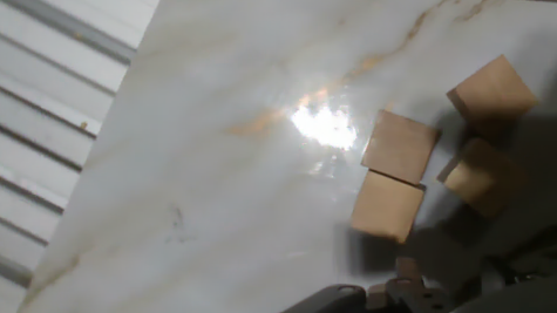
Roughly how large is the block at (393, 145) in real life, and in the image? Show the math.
Actual size ≈ 3.0 cm
Edges: (371, 137), (428, 158)
Apparent size = √((428 - 371)² + (158 - 137)²) = 61 px
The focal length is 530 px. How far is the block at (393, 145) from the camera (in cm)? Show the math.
Distance = focal length × actual size / apparent size = 530 × 3.0 / 61 = 26.1 cm
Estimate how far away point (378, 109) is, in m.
0.289
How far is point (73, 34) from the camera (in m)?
0.295
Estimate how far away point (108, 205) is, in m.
0.297
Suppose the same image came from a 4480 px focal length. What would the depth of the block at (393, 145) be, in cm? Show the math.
Distance = focal length × actual size / apparent size = 4480 × 3.0 / 61 = 220.3 cm
